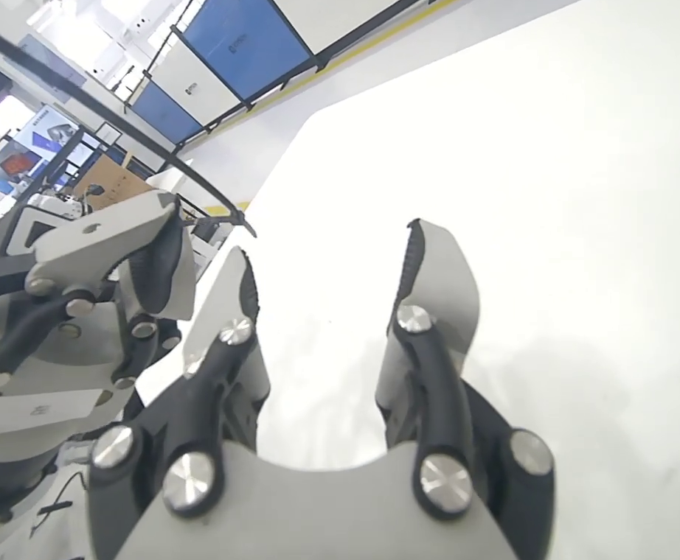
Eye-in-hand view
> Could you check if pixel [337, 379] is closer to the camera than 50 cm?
Yes
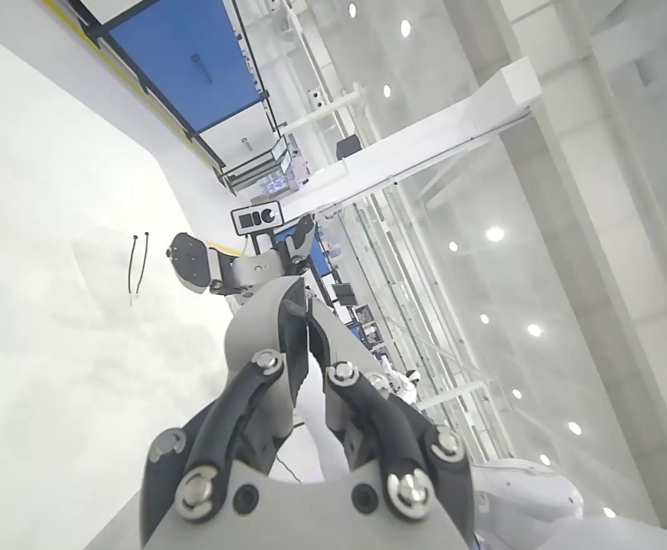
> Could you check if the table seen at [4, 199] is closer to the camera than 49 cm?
Yes
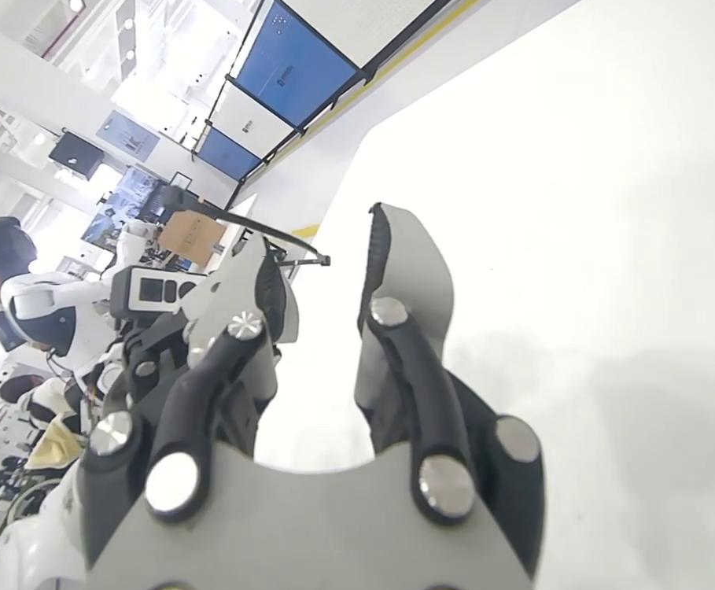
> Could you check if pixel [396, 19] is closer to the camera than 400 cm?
Yes
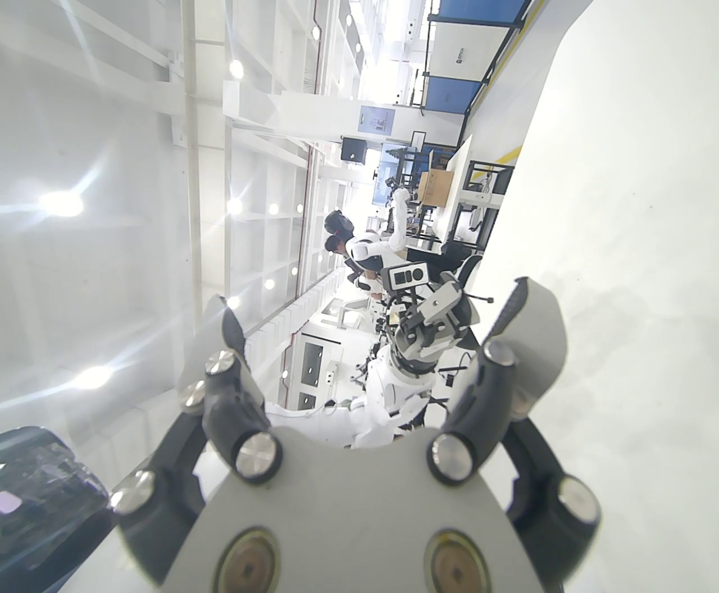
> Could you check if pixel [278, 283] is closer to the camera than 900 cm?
Yes
